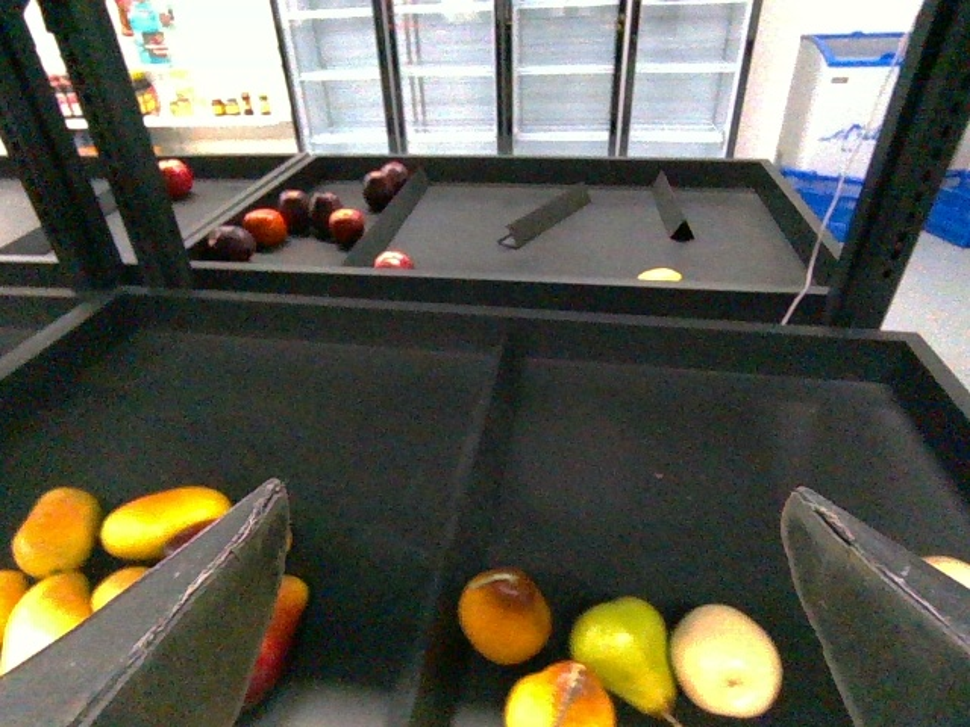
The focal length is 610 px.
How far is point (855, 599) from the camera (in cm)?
8.2
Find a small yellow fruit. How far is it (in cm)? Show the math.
Location: (55, 538)
Endpoints: (32, 576), (86, 493)
Apparent size = sqrt((86 - 32)^2 + (576 - 493)^2) = 99 px
Actual size: about 9.8 cm
Distance = focal length * actual size / apparent size = 610 * 9.8 / 99 = 60.4 cm
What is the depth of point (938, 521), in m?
0.622
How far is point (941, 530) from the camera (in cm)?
61.2
